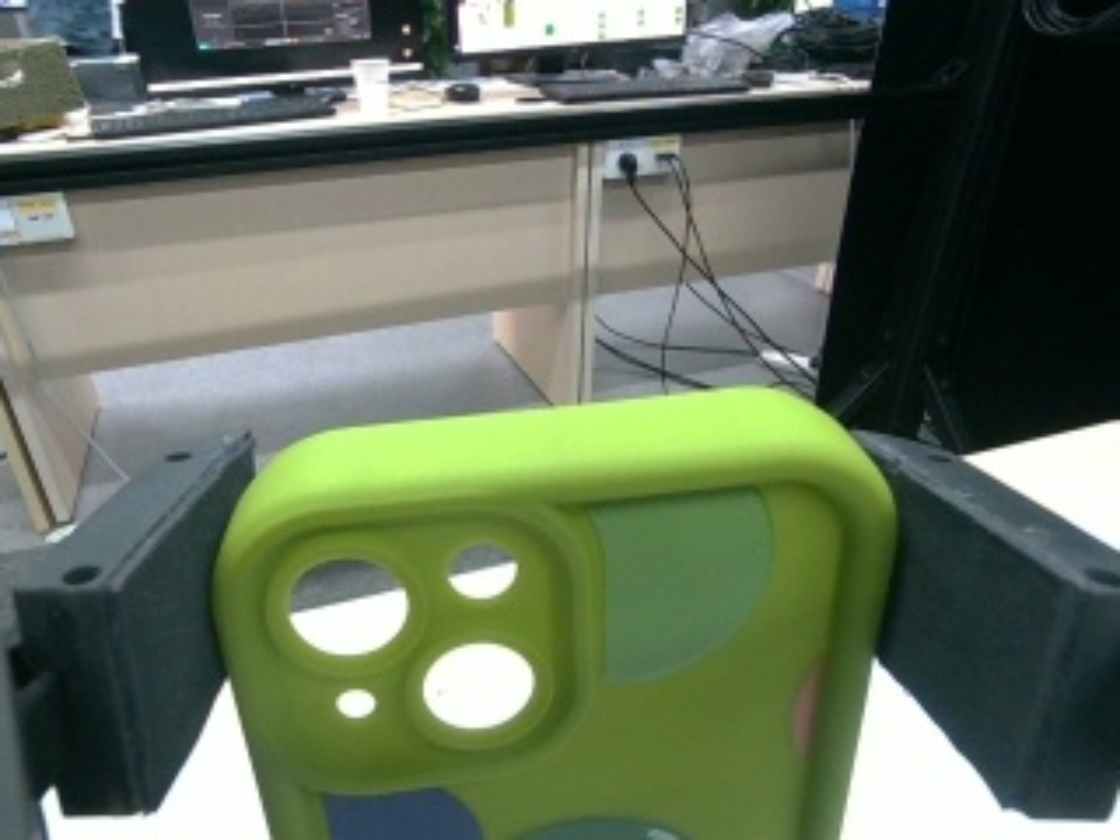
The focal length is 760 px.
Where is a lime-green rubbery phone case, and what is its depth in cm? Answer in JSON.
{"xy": [621, 698], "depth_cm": 8.9}
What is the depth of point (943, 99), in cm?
119.9
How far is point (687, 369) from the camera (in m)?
2.052
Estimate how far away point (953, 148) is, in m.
1.224
